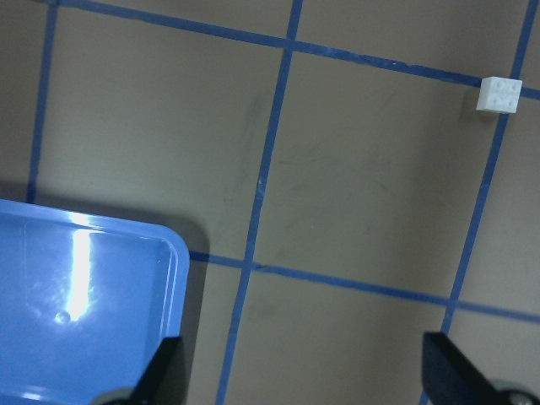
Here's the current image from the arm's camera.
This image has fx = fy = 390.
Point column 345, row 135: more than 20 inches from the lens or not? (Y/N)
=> N
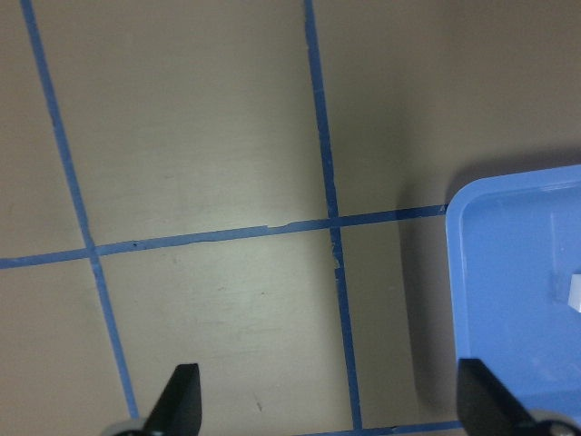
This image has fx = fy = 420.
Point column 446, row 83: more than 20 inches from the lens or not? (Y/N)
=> N
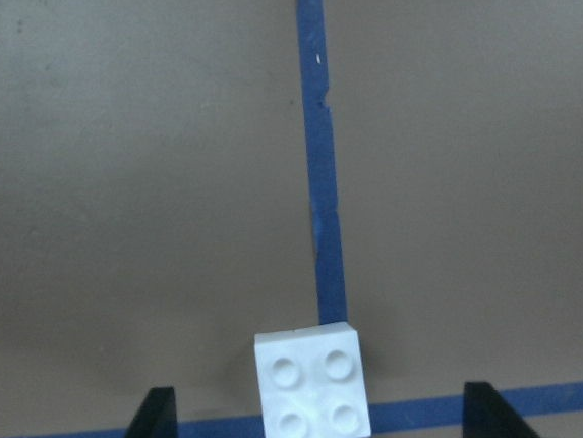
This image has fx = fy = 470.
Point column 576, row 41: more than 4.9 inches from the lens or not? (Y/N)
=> Y
